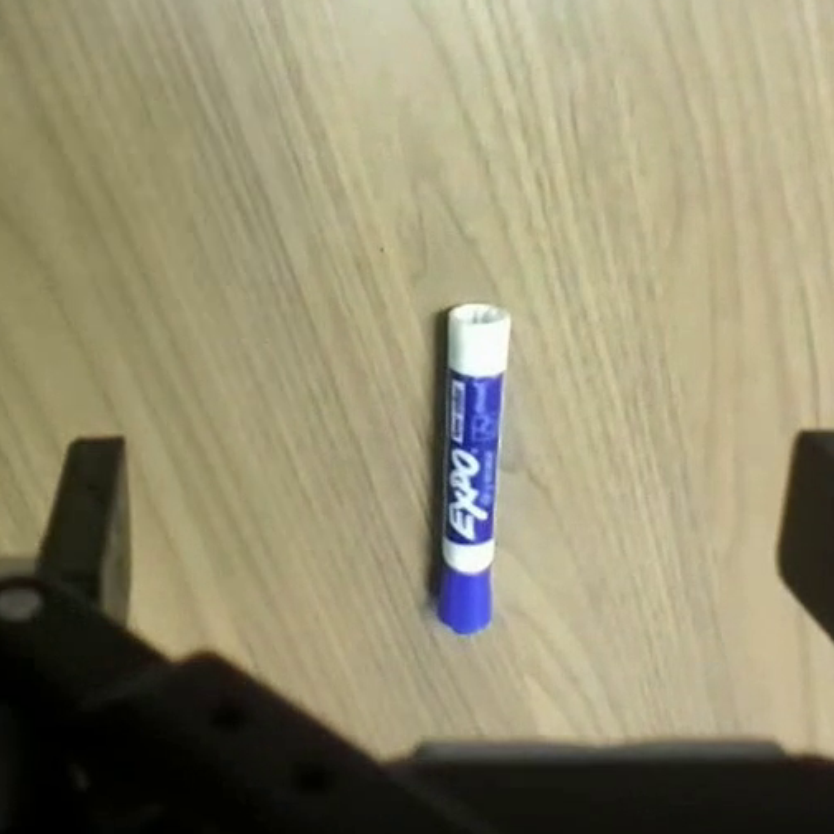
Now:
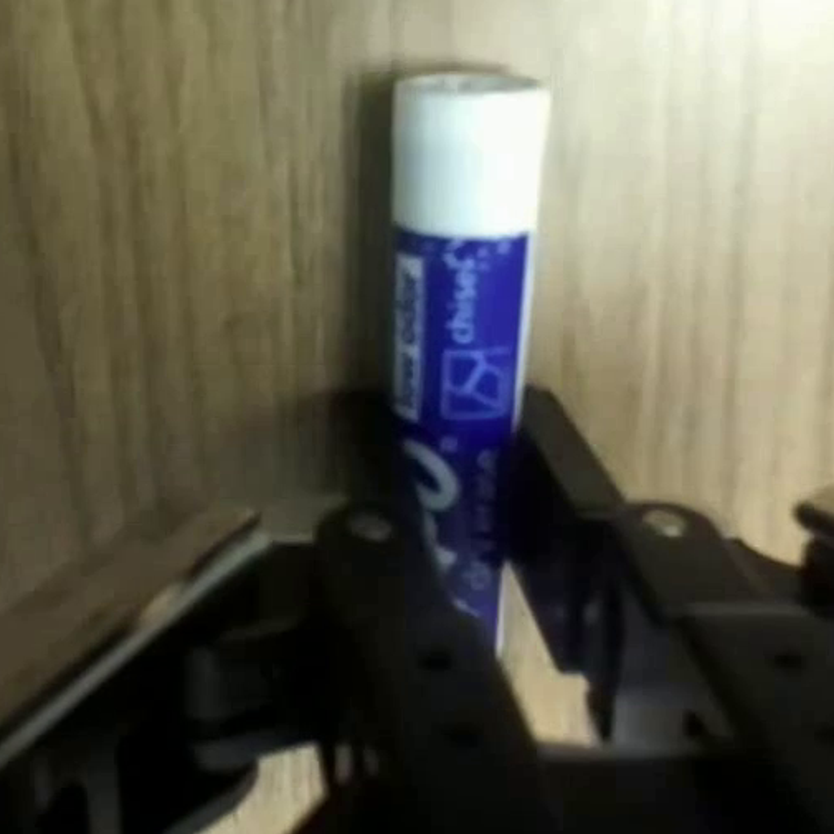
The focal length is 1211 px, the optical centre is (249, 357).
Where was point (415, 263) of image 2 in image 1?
moved
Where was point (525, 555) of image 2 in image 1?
on the gripper
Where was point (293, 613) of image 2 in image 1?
on the gripper
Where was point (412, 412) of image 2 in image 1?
on the gripper
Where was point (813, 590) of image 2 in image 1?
on the gripper
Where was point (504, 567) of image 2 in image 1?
on the gripper
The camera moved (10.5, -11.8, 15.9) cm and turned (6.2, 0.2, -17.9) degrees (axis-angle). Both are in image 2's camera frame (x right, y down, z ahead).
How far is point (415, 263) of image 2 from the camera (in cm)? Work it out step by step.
In image 1: it moved, so can't triangulate
Estimated depth ≈ 15.0 cm
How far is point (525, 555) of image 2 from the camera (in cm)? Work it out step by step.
In image 1: it moves with the camera, so can't triangulate
Estimated depth ≈ 12.6 cm
